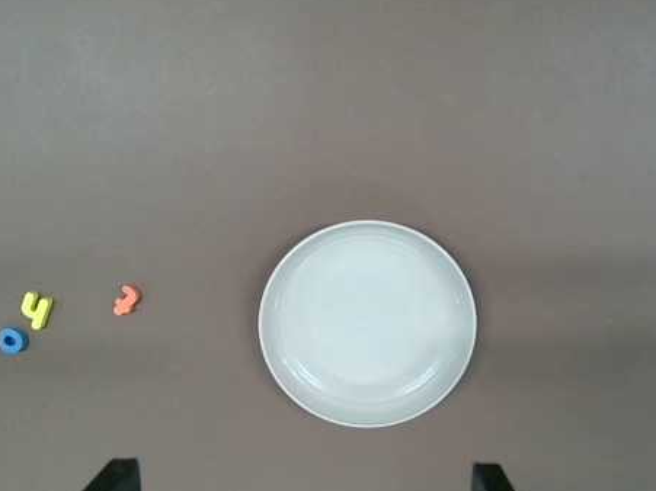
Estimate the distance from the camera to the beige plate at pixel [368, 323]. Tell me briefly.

Estimated at 53.0 cm.

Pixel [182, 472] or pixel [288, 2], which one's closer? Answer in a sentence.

Pixel [288, 2] is closest.

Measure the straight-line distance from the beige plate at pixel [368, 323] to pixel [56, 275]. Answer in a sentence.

It comes to 30.4 cm.

